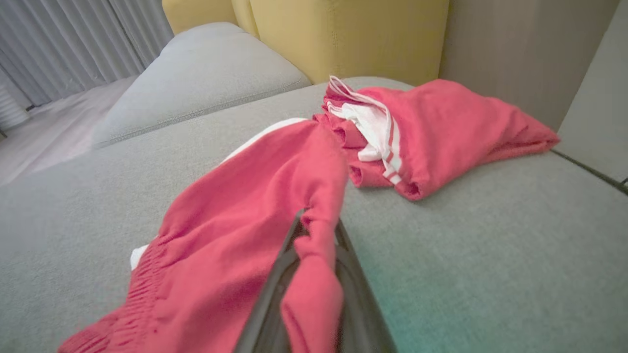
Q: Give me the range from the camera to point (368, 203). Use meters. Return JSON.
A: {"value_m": 0.19}
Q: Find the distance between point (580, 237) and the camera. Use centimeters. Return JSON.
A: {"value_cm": 15}
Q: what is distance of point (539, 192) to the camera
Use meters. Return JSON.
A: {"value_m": 0.18}
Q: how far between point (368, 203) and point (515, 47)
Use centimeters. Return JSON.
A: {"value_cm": 51}
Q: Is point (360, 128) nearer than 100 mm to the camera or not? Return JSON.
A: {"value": false}
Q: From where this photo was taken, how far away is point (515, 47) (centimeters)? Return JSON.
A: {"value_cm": 44}
